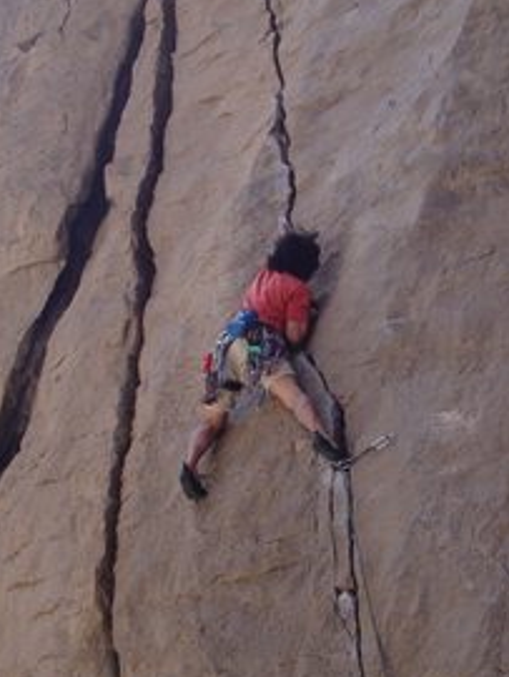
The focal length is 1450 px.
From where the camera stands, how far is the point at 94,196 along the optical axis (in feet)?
29.9

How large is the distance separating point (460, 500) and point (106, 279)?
3407 millimetres

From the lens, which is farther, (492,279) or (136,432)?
(136,432)

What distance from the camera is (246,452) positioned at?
667 cm

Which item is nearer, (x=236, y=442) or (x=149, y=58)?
(x=236, y=442)

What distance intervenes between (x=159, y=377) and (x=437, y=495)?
2203 mm

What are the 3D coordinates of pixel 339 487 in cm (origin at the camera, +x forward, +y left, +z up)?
(618, -36, -63)

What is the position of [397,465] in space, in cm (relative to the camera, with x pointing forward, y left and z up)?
(599, -59, -52)

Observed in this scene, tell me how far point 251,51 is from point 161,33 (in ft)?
3.62

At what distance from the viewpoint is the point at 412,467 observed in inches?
233

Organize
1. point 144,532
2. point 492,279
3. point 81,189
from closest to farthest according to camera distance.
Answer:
point 492,279 → point 144,532 → point 81,189

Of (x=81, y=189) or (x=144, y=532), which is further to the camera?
(x=81, y=189)

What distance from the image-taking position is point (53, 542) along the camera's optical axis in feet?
25.4

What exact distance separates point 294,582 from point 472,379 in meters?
1.16

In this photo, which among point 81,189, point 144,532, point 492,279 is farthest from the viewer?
point 81,189

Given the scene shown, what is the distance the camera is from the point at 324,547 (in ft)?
20.1

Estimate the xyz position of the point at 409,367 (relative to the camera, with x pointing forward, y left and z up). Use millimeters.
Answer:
(6173, -663, -122)

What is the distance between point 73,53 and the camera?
985cm

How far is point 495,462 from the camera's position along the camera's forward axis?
222 inches

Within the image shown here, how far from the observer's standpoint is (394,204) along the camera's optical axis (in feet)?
21.6

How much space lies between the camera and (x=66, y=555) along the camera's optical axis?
757cm

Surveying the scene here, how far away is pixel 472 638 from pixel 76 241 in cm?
444

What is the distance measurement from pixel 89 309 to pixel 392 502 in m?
3.08
